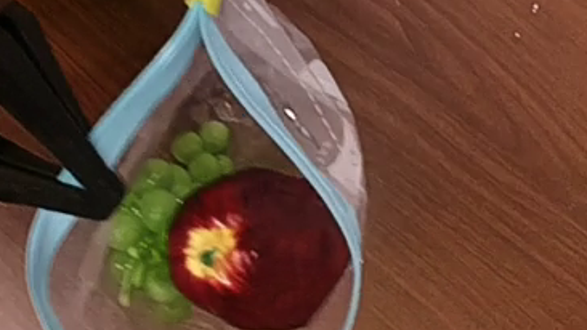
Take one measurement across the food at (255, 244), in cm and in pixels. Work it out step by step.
Actual size ≈ 6.4 cm
Opposite edges: (185, 205), (333, 289)
Size in pixels = √((333 - 185)² + (289 - 205)²) = 170 px
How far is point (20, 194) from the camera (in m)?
0.181
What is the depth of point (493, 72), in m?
0.369
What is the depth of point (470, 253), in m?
0.327
